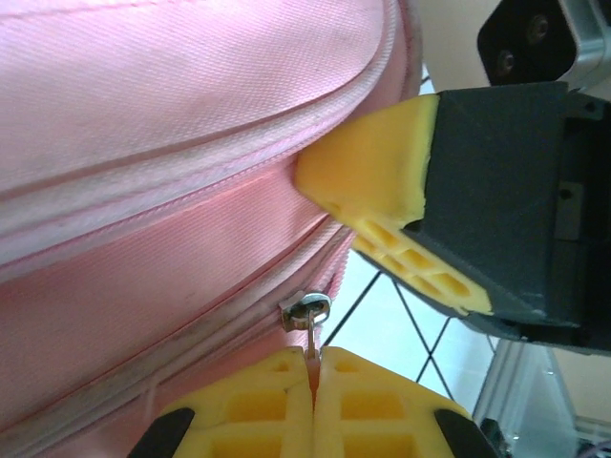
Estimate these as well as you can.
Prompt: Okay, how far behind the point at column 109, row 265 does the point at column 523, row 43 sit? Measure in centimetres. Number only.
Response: 6.3

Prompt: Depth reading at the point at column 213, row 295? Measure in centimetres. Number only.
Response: 9.1

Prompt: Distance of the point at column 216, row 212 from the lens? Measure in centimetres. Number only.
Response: 8.7

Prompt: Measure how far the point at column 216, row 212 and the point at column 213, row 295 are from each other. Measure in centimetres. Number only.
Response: 2.0

